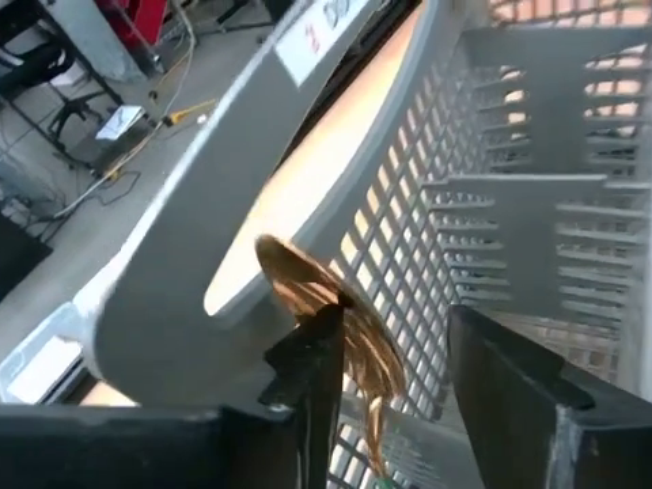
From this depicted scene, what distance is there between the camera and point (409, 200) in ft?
0.60

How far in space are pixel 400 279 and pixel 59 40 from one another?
13.003 feet

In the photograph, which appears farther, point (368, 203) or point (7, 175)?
point (7, 175)

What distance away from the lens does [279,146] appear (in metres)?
0.11

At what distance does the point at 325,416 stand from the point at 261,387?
23 mm

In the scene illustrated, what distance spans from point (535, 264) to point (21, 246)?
2.95 meters

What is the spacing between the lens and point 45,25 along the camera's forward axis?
10.414 ft

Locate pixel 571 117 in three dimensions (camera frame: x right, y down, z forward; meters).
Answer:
(0.140, -0.073, 0.245)

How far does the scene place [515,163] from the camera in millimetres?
280

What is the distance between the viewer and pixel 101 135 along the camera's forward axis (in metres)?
3.12

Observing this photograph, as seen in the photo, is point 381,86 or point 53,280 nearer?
point 381,86

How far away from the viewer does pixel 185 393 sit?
96 mm

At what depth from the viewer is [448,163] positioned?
218mm

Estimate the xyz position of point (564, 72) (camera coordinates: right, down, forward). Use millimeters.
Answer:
(127, -92, 229)

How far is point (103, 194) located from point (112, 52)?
1860 millimetres

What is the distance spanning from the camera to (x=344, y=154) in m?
0.44

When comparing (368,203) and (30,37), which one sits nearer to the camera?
(368,203)

